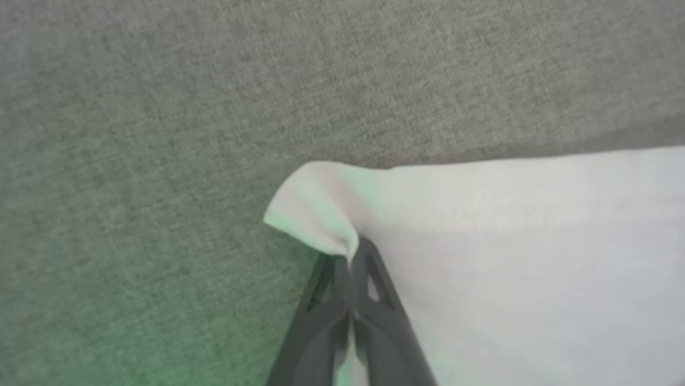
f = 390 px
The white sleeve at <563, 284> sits 10.5 cm from the camera.
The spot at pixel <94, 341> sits 9.7 cm from the camera.
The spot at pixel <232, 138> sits 10.3 cm from the camera.
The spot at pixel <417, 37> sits 10.7 cm from the camera.
